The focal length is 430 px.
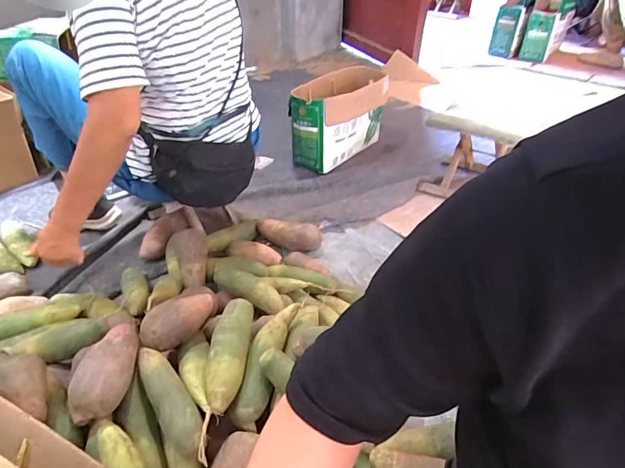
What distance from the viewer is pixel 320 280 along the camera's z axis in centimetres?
100.9

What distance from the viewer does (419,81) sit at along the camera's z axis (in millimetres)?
2366

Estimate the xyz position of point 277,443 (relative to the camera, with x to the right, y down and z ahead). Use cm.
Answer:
(-2.6, 15.7, 32.4)

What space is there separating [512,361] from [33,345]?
0.790 meters

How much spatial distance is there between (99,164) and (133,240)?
503 mm

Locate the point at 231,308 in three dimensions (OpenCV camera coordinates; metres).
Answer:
(-0.144, 0.131, 0.754)

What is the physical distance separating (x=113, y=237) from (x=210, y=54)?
0.619 metres

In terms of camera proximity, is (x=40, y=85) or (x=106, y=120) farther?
(x=40, y=85)

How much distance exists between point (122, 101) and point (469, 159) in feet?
3.792

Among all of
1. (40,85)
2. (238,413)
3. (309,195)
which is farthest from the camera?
(309,195)

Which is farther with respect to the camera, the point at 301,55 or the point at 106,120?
the point at 301,55

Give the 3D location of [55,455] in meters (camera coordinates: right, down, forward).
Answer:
(-0.343, 0.296, 0.560)

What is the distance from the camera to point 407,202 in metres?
1.353

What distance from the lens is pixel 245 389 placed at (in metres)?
0.672

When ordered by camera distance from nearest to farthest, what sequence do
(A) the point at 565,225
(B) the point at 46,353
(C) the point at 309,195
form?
(A) the point at 565,225, (B) the point at 46,353, (C) the point at 309,195

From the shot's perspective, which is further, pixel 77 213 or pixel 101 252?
pixel 101 252

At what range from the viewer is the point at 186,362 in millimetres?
717

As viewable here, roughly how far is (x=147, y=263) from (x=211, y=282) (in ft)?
0.649

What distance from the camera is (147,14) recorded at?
29.27 inches

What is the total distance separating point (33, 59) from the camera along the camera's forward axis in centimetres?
94.9

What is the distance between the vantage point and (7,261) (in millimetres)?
1069

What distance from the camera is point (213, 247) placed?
1.139 meters

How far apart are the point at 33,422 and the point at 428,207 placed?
112.4 centimetres
